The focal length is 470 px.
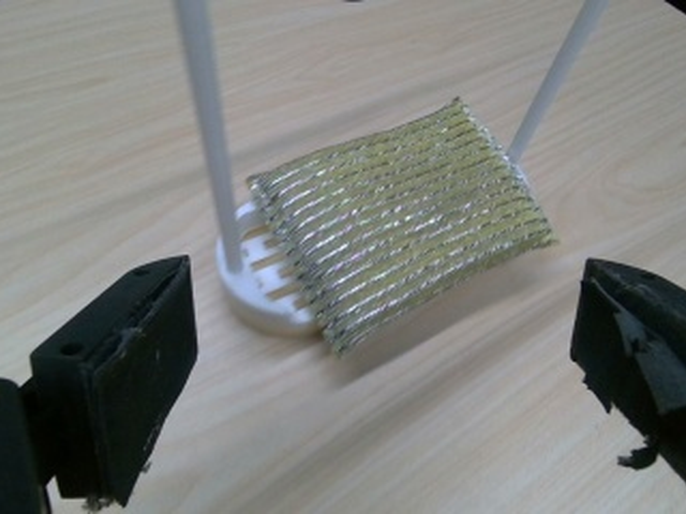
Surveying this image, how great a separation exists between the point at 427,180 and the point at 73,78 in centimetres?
24.0

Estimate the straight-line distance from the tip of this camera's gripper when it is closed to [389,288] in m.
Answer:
0.092

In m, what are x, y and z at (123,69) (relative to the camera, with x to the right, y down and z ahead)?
(-0.146, -0.124, 0.307)

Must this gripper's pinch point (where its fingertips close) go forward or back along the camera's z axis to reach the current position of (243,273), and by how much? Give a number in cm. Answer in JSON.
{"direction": "forward", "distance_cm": 9.1}

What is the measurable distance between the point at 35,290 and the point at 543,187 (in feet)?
0.928

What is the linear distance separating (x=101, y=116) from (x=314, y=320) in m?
0.192

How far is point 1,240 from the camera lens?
234 mm

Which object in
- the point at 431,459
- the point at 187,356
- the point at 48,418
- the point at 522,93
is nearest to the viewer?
the point at 48,418

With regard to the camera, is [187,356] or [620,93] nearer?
[187,356]

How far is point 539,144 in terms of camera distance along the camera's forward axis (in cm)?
30.1

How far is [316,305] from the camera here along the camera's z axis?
20.5 centimetres

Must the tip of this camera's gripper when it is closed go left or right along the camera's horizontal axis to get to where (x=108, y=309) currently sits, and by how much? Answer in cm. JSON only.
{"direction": "left", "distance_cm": 4.7}

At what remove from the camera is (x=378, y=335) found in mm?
225

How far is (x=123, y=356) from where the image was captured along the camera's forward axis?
0.068 meters

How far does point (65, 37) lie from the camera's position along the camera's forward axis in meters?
0.318

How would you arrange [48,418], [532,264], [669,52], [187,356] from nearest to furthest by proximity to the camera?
[48,418], [187,356], [532,264], [669,52]

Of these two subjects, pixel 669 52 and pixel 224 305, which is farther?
pixel 669 52

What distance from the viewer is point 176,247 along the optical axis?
0.241m

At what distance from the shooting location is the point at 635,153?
30.6 cm

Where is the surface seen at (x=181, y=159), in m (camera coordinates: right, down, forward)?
(-0.095, -0.057, 0.271)

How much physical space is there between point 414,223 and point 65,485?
17.3cm

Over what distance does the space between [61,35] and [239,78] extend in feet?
0.425

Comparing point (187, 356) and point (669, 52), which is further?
point (669, 52)

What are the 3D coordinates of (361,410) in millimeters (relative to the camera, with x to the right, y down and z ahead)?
(8, 68, 206)

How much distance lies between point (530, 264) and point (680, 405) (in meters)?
0.196

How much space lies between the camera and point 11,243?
0.234 m

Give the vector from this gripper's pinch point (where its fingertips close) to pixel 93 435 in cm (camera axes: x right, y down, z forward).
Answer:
(-4.4, 1.7, -5.0)
